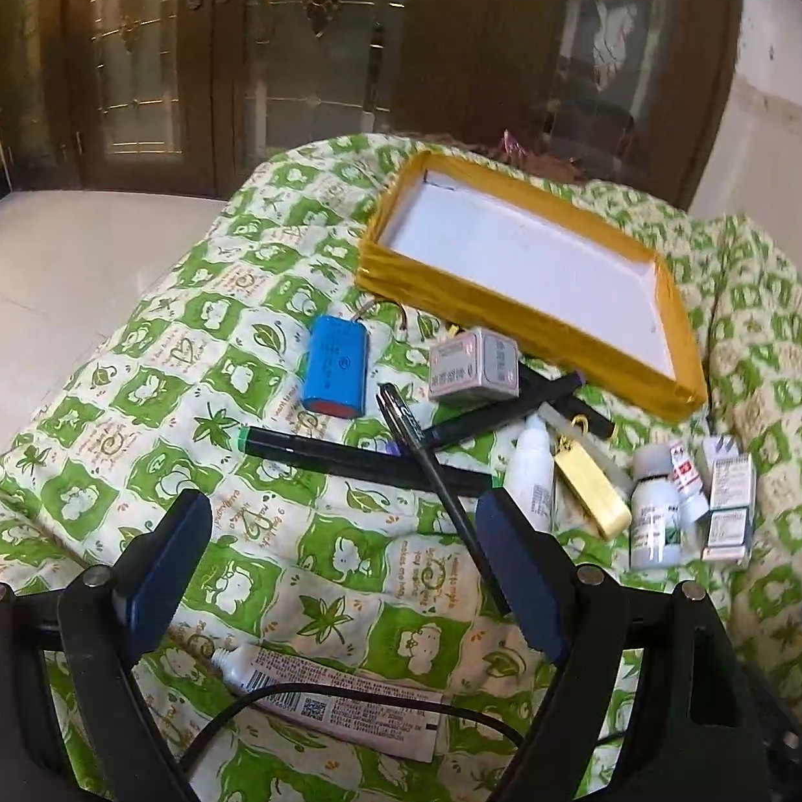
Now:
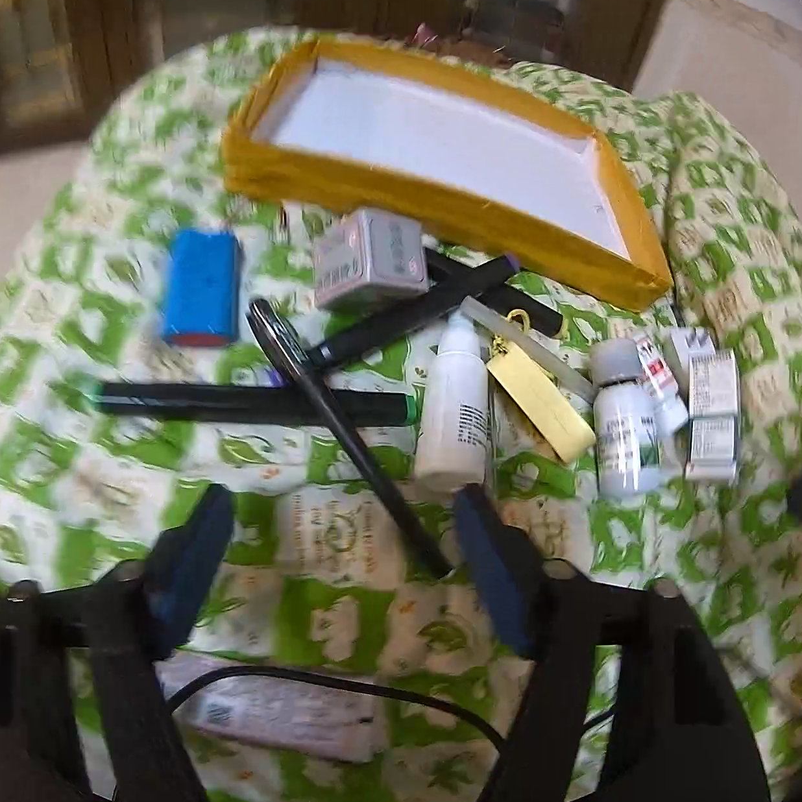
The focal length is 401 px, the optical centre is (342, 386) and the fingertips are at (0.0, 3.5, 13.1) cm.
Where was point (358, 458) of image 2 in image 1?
[457, 516]
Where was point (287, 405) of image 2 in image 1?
[403, 471]
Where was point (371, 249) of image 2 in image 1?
[483, 359]
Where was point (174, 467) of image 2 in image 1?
[309, 505]
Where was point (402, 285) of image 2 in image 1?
[502, 389]
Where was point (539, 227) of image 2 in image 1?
[603, 348]
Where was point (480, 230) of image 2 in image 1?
[556, 347]
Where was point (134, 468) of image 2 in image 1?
[275, 501]
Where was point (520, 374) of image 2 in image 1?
[578, 466]
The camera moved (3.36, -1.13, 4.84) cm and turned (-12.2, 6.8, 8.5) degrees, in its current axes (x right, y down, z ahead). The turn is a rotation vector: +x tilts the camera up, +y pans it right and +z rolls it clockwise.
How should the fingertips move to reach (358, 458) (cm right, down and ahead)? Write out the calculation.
In image 1: (457, 516)
Lens distortion: too large to triangulate
Depth by eye ≈ 15.3 cm
Right of the camera = (x - centre x) * depth / focal length = (358 - 342) * 15.3 / 401 = 0.6 cm
Down from the camera = (y - centre y) * depth / focal length = (458 - 386) * 15.3 / 401 = 2.7 cm
From the fingertips = (right, down, depth) - fingertips = (0.6, 2.7, 15.3) - (0.0, 3.5, 13.1) = (0.6, -0.8, 2.2) cm
Would the fingertips close on that exact spot? no
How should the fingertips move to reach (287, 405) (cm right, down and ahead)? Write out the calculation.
In image 1: (403, 471)
Lens distortion: small
With the camera's turn undone = (403, 471) rotated by (12.2, -6.8, -8.5) degrees = (359, 378)
Shift in x = 359 - 287 = 72 px
Pixels from centre = 359 - 342 = 17 px
Depth = (focal length * move right - pixels from centre * move ahead) / shift = (401 * 3.36 - 17 * 4.84) / 72 = (1347.36 - 82.28) / 72 = 1265.08 / 72 = 17.6 cm
Right of the camera = (x - centre x) * depth / focal length = (287 - 342) * 17.6 / 401 = -2.4 cm
Down from the camera = (y - centre y) * depth / focal length = (405 - 386) * 17.6 / 401 = 0.8 cm
From the fingertips = (right, down, depth) - fingertips = (-2.4, 0.8, 17.6) - (0.0, 3.5, 13.1) = (-2.4, -2.7, 4.5) cm
Would the fingertips close on that exact spot? no
